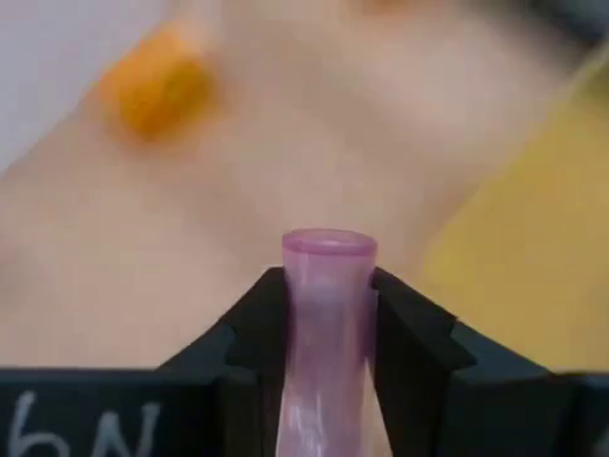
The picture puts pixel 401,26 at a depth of 26.5 cm.
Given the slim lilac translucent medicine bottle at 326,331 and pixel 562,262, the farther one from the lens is pixel 562,262.
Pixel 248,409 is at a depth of 5.9 cm.
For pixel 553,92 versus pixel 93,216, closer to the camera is pixel 93,216.
